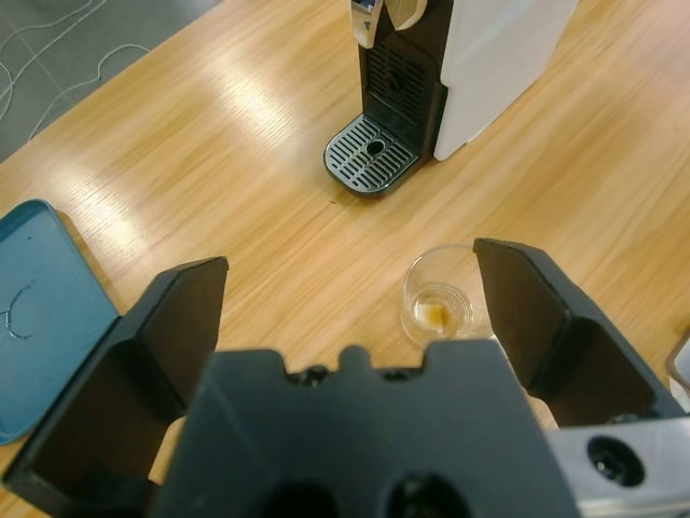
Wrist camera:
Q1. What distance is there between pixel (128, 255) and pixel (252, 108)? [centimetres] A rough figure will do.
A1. 23

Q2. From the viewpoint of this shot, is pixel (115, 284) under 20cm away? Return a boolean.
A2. False

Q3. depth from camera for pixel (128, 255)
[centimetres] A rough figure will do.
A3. 35

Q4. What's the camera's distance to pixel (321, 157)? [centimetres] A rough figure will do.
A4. 37

